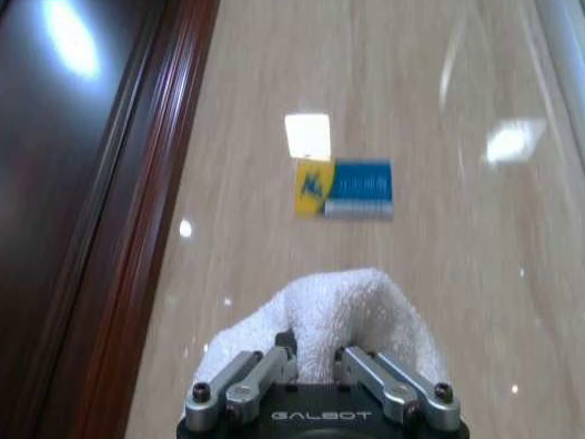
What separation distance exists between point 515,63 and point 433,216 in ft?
0.724

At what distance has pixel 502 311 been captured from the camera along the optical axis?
370 millimetres

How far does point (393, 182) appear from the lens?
43.7 centimetres

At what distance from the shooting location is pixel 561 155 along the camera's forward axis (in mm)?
429

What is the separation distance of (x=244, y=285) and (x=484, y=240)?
27.1 centimetres

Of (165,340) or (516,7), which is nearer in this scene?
(165,340)

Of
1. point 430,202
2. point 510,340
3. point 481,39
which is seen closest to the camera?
point 510,340

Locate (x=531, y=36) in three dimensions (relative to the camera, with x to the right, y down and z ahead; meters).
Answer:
(0.336, -0.193, 0.507)

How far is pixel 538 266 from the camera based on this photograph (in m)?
0.382

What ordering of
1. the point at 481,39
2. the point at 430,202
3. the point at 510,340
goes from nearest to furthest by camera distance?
the point at 510,340 → the point at 430,202 → the point at 481,39

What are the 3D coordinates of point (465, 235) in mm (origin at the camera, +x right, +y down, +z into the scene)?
(195, 13, 406)

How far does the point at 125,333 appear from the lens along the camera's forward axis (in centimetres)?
37.8

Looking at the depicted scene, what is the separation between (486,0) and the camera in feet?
1.779

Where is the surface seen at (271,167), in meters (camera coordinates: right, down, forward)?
(-0.027, -0.050, 0.462)

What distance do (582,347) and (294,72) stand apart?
1.365 feet

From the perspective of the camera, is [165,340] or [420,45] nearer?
[165,340]

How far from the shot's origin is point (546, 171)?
42.2 centimetres

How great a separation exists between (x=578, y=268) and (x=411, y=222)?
0.172 metres

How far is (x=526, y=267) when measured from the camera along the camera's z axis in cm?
38.3

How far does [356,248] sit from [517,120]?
9.62 inches

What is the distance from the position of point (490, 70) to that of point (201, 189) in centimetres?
40.4

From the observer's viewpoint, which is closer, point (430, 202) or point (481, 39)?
point (430, 202)

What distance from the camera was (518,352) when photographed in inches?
13.91
